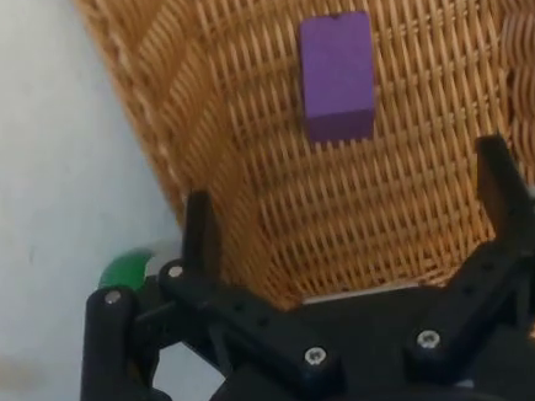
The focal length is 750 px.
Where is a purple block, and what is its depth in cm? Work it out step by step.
Location: (338, 79)
Opposite edges: (333, 15), (341, 140)
Size in the image = √((341 - 333)² + (140 - 15)²) = 125 px
Actual size ≈ 5.5 cm
Distance from the camera = focal length × actual size / size in the image = 750 × 5.5 / 125 = 33.0 cm
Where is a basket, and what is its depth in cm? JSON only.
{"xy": [208, 118], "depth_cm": 34.1}
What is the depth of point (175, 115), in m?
0.312
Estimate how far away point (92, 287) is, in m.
0.439
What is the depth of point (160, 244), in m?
0.420
